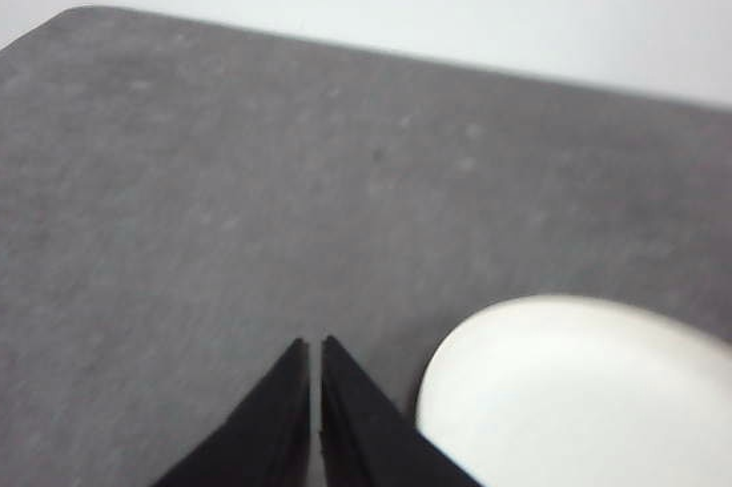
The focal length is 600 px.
Input: Is the white plate at (579,417) positioned to the left or right of the gripper in this frame?
Output: right
Input: How far forward until the jaws are level with the white plate at (579,417)?
Output: Roughly 129 mm ahead of the tips.
Input: Using the camera on my hand, how far up or down is the white plate at (579,417) from where I point?
Output: Moving 121 mm down aligns it.
